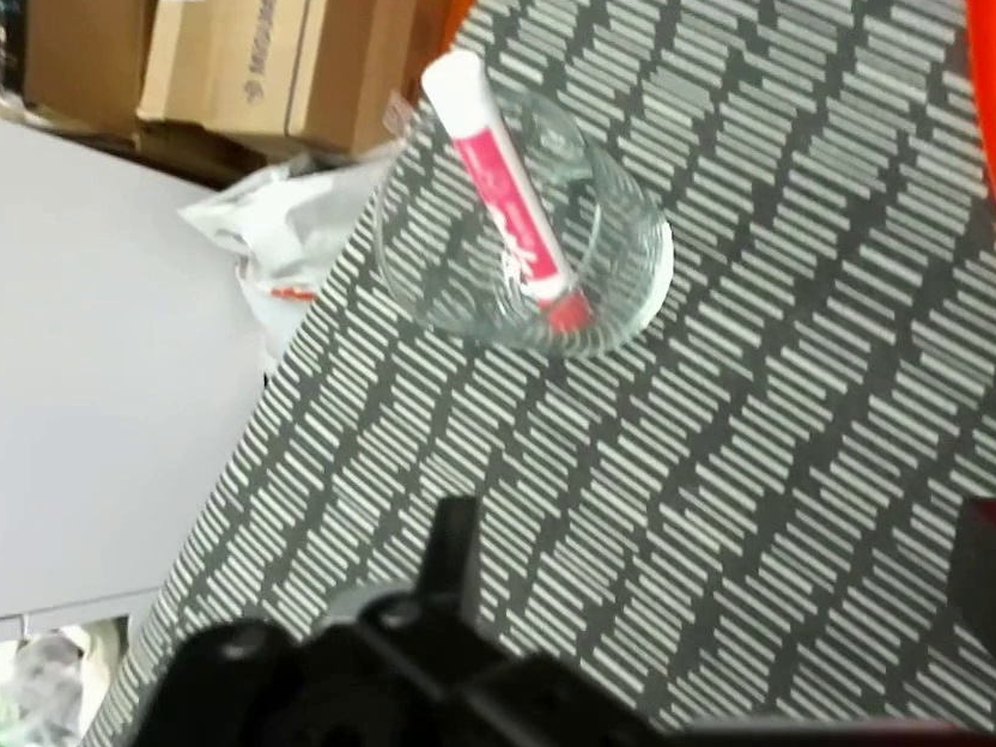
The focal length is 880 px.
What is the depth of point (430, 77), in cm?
26.1
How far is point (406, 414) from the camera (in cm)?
38.0
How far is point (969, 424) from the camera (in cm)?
29.4
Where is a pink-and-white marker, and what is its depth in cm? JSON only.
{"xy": [459, 91], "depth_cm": 25.6}
